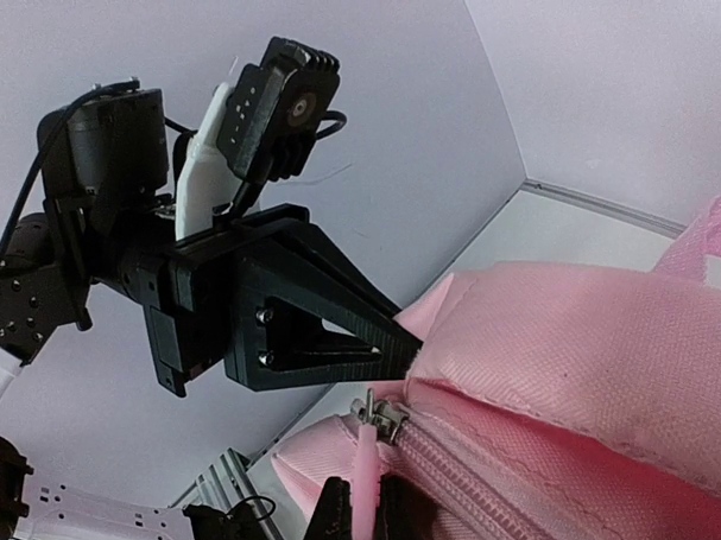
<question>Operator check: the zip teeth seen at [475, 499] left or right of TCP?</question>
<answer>right</answer>
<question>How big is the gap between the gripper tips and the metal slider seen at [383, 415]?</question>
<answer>The fingertips are 2.1 cm from the metal slider seen at [383, 415].</answer>
